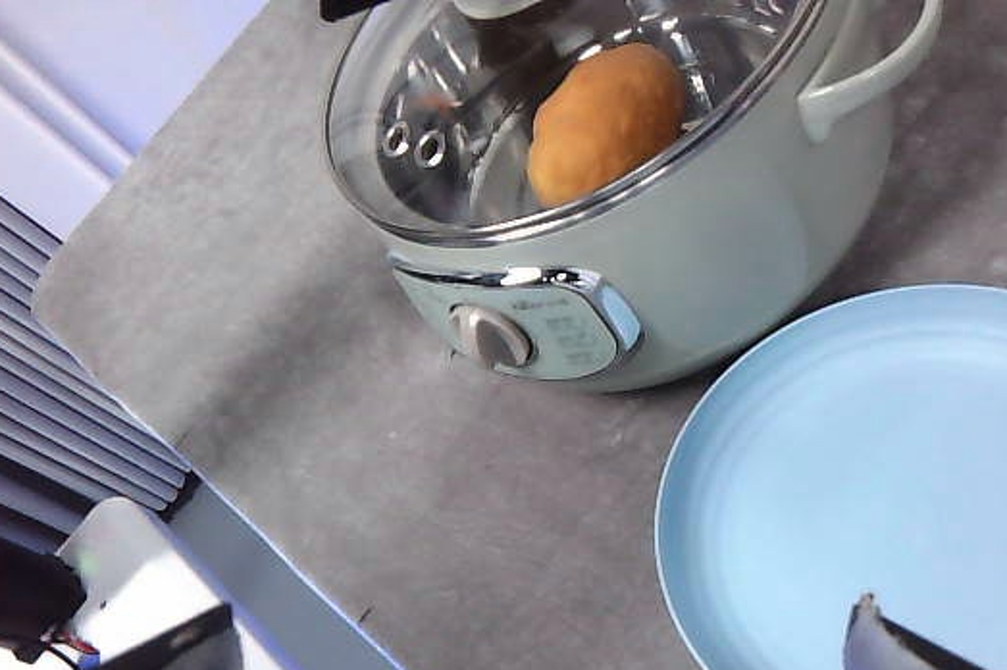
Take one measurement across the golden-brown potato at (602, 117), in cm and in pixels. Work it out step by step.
True size ≈ 8.3 cm
Edge pixels: (526, 166), (678, 70)
Size in the image = √((678 - 526)² + (166 - 70)²) = 180 px
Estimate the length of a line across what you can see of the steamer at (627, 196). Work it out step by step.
True size ≈ 23.4 cm
Edge pixels: (345, 196), (877, 196)
Size in the image = 877 - 345 = 532 px
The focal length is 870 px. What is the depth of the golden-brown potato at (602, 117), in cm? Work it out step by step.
Depth = focal length · true size / size in the image = 870 · 8.3 / 180 = 40.1 cm
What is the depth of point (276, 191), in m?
0.670
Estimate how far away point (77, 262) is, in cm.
75.9
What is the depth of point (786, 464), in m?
0.384
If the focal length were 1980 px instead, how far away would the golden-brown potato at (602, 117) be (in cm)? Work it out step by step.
Depth = focal length · true size / size in the image = 1980 · 8.3 / 180 = 91.3 cm
